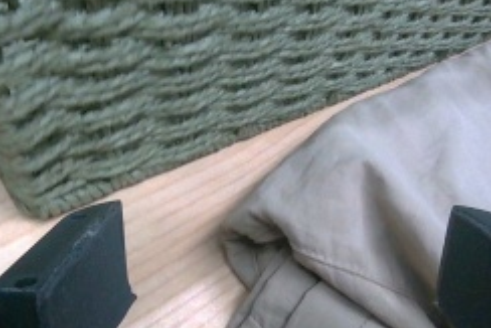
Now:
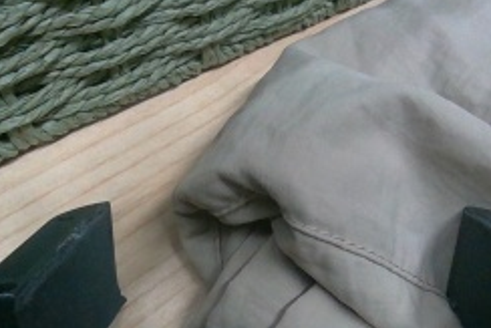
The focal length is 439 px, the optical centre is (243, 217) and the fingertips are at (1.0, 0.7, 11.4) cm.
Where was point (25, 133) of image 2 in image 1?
[121, 177]
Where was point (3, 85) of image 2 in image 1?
[118, 145]
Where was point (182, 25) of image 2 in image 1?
[230, 111]
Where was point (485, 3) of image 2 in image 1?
[431, 109]
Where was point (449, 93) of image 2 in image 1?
[408, 165]
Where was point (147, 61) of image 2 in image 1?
[205, 133]
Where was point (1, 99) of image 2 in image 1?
[113, 154]
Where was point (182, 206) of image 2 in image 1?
[230, 235]
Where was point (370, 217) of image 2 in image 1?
[346, 243]
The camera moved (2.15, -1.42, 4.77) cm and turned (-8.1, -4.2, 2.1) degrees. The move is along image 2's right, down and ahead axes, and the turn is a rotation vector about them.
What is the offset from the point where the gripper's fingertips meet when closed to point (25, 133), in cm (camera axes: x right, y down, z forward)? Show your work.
Same point in image 1: (121, 177)
Lens distortion: small
Corrected for the turn = (121, 177) rotated by (8.1, 4.2, -2.1) degrees = (150, 118)
Disparity in x = 150 - 25 = 125 px
Pixels from centre = 150 - 243 = -93 px
Depth = (focal length * move right - pixels from centre * move ahead) / disparity = (439 * 2.15 - (-93) * 4.77) / 125 = (943.85 - (-443.61)) / 125 = 1387.46 / 125 = 11.1 cm
Right of the camera = (x - centre x) * depth / focal length = (25 - 243) * 11.1 / 439 = -5.5 cm
Down from the camera = (y - centre y) * depth / focal length = (133 - 217) * 11.1 / 439 = -2.1 cm
From the fingertips = (right, down, depth) - fingertips = (-5.5, -2.1, 11.1) - (1.0, 0.7, 11.4) = (-6.5, -2.8, -0.3) cm
If I closed now, would that point be between the fingertips? no
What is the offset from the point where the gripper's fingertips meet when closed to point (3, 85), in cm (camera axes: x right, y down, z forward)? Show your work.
Same point in image 1: (118, 145)
Lens distortion: small
Corrected for the turn = (118, 145) rotated by (8.1, 4.2, -2.1) degrees = (145, 85)
Disparity in x = 145 - 3 = 142 px
Pixels from centre = 145 - 243 = -98 px
Depth = (focal length * move right - pixels from centre * move ahead) / disparity = (439 * 2.15 - (-98) * 4.77) / 142 = (943.85 - (-467.46)) / 142 = 1411.31 / 142 = 9.9 cm
Right of the camera = (x - centre x) * depth / focal length = (3 - 243) * 9.9 / 439 = -5.4 cm
Down from the camera = (y - centre y) * depth / focal length = (85 - 217) * 9.9 / 439 = -3.0 cm
From the fingertips = (right, down, depth) - fingertips = (-5.4, -3.0, 9.9) - (1.0, 0.7, 11.4) = (-6.4, -3.7, -1.5) cm
If I closed now, would that point be between the fingertips? no
